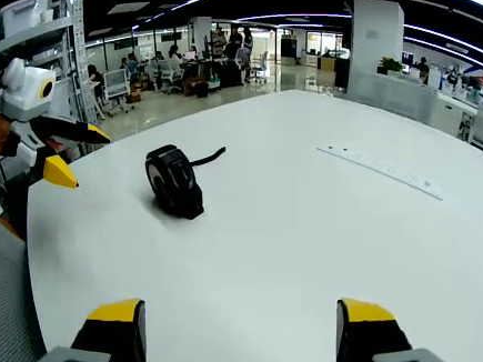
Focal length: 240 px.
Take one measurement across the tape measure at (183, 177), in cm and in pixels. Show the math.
Actual size ≈ 8.4 cm
Edges: (182, 216), (184, 154)
Apparent size = sqrt((184 - 182)^2 + (216 - 154)^2) = 62 px
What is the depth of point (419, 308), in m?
0.176
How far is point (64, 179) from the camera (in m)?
0.205
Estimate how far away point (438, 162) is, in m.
0.447
